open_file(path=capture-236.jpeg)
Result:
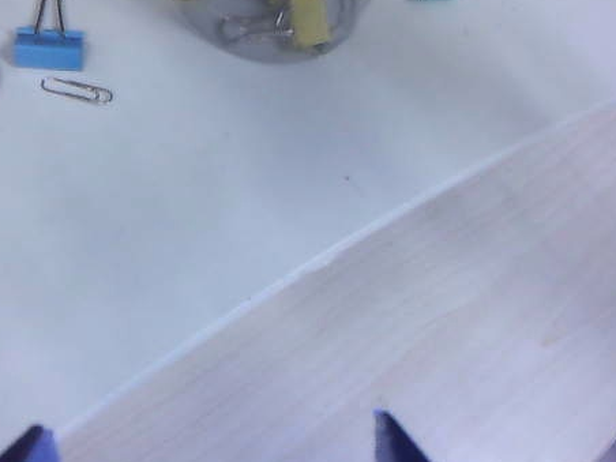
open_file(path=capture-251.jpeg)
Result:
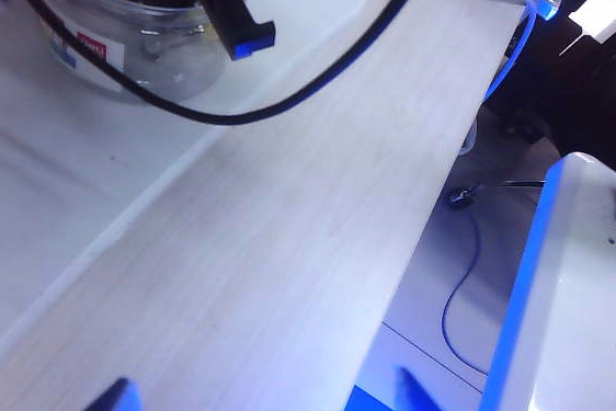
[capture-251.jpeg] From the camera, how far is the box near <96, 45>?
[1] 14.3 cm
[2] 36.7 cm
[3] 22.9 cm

3

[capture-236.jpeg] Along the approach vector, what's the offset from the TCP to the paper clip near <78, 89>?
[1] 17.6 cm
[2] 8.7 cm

1

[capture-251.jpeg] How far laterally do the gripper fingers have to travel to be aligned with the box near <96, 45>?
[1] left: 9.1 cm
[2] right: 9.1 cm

1

